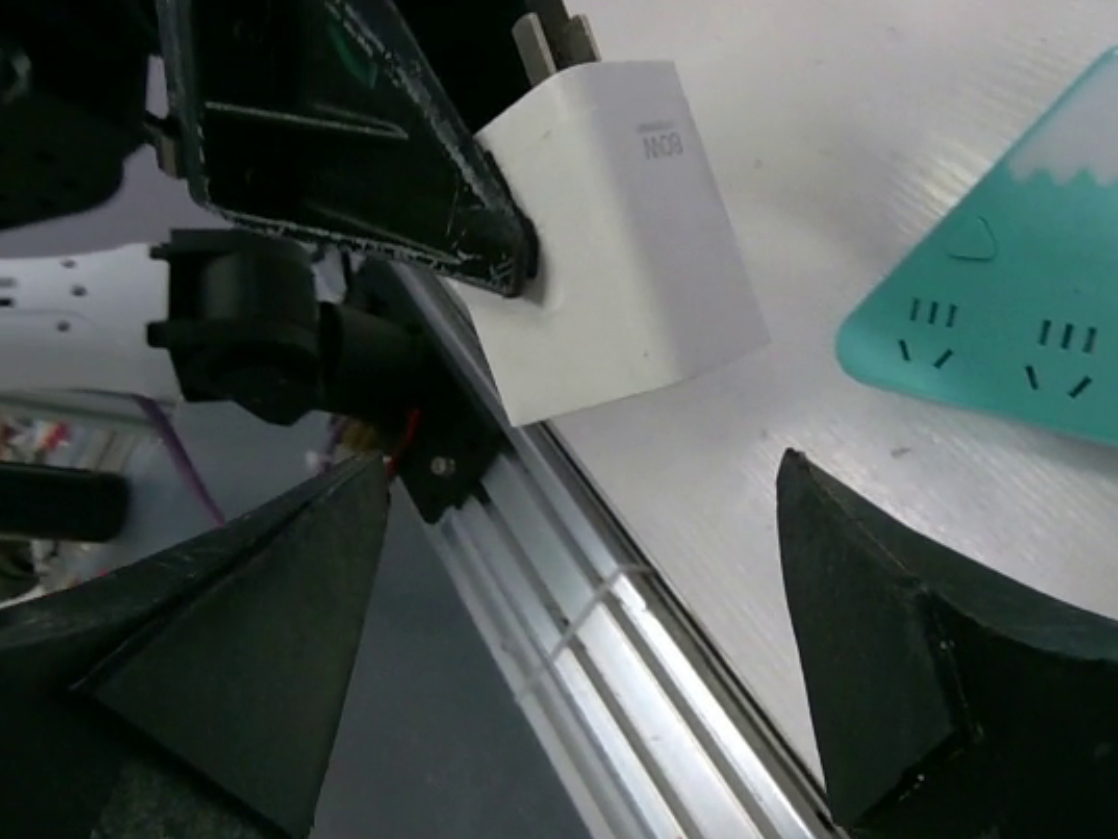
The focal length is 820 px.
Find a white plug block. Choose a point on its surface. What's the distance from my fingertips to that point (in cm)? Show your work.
Where the fingertips would meet: at (578, 475), depth ≈ 14.9 cm
White plug block: at (640, 302), depth ≈ 13.3 cm
Ahead = object depth − fingertip depth = 13.3 − 14.9 = -1.6 cm
Right of the fingertips ≈ 1.1 cm
Down from the fingertips ≈ -3.0 cm
Straight-line distance = √(ahead² + right² + down²) = √((-1.6)² + 1.1² + (-3.0)²) = 3.6 cm
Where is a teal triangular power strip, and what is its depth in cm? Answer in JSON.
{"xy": [1079, 302], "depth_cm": 24.1}
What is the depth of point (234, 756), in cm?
9.1
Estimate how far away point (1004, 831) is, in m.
0.067
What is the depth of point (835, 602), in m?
0.110
